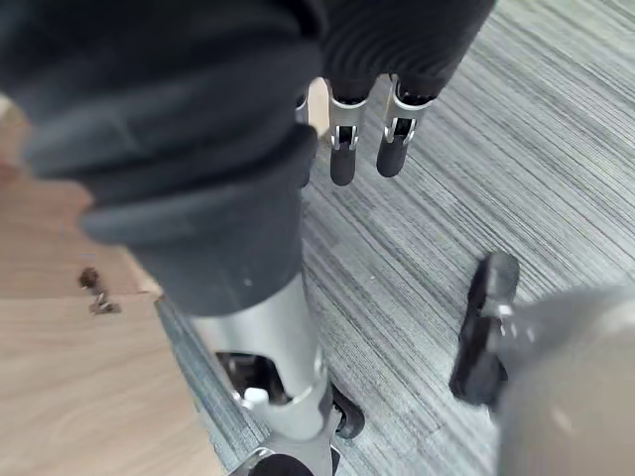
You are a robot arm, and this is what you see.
The distance between the lens and pixel (122, 234) is 71 mm.
When pixel (493, 296) and pixel (137, 173) are compared by camera distance, the farther is pixel (493, 296).
In camera coordinates, pixel (558, 25) has a depth of 528 mm.
When pixel (172, 286) and pixel (602, 334) are compared by camera distance, the farther is pixel (602, 334).
From the viewpoint of this photo, pixel (396, 153) is 181 mm away.
Pixel (396, 153) lies at a distance from pixel (558, 25) of about 630 mm.
